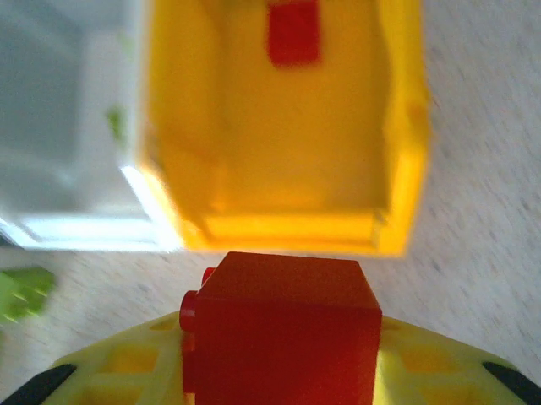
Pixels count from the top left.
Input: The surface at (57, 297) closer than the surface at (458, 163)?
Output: no
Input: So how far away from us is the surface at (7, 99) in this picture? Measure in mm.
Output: about 191 millimeters
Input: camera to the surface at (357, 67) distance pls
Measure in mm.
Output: about 207 millimeters
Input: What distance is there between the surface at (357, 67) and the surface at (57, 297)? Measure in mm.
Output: about 267 millimeters
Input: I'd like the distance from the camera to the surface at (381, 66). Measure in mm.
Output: about 204 millimeters
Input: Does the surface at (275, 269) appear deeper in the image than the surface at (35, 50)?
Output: no
